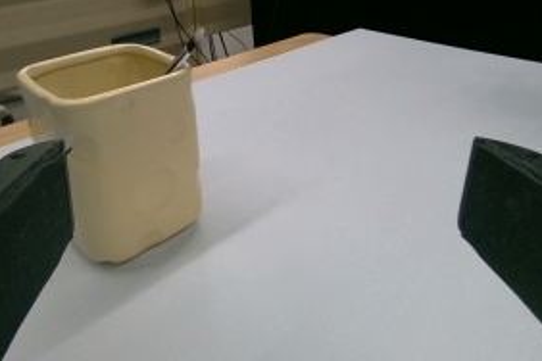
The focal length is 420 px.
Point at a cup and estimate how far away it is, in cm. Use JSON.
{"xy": [118, 152], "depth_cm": 21.9}
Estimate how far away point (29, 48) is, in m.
1.395
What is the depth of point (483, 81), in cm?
47.5
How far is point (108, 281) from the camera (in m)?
0.240
